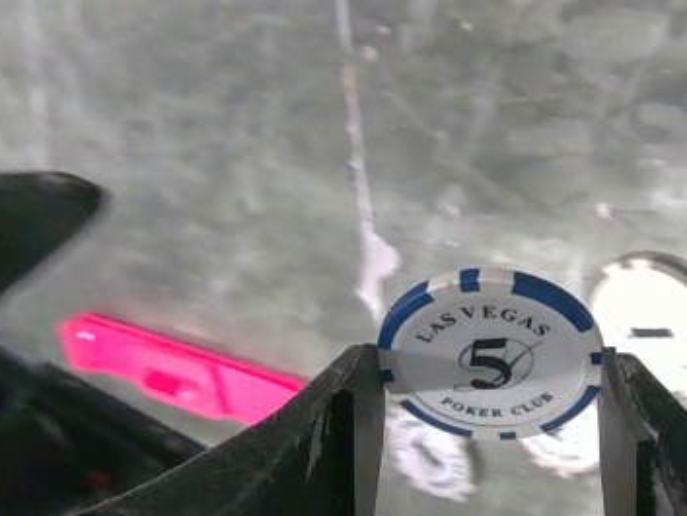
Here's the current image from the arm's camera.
[INFO] point (604, 331) distance from point (629, 154) (inches): 2.0
[INFO] estimated depth of point (629, 154) (inches): 7.6
[INFO] point (133, 429) depth from viewpoint (inches): 17.7
